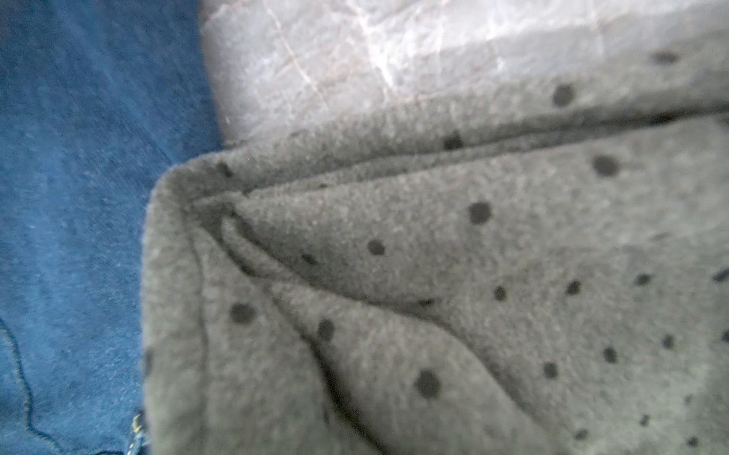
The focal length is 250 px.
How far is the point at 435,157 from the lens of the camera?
6.1 cm

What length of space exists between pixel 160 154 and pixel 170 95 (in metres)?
0.016

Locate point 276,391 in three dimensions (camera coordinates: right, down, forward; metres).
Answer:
(-0.016, 0.029, 0.049)

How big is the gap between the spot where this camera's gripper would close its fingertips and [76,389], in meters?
0.117

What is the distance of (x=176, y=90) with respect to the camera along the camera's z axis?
0.213 ft

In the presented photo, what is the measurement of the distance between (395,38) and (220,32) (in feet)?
0.136

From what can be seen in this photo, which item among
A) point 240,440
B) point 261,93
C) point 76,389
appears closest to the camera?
point 240,440

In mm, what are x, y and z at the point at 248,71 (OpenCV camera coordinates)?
(-28, -37, 64)

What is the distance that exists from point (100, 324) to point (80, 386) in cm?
3.4

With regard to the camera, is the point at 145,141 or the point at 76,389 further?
the point at 76,389

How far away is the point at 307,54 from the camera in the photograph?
6.1 cm

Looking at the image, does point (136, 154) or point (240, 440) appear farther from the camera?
point (136, 154)

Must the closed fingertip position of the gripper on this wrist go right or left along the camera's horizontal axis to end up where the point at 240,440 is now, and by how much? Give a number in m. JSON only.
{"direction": "left", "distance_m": 0.021}

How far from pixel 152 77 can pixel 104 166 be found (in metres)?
0.030

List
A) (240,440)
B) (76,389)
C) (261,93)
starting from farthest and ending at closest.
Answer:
(76,389)
(261,93)
(240,440)

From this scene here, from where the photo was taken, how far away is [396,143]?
0.061 m

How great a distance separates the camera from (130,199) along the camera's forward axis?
7.7cm

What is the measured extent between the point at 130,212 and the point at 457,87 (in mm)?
100

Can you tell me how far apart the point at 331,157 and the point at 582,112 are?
57 millimetres

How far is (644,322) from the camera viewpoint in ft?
0.227

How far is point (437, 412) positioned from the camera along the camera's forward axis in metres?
0.052

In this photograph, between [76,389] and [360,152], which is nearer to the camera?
[360,152]

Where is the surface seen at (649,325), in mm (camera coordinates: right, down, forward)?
(78, 25, 69)

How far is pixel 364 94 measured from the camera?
0.207 ft

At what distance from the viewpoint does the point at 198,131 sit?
69 millimetres

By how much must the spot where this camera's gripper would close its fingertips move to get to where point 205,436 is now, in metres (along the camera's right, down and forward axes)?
(-0.027, -0.017, -0.052)
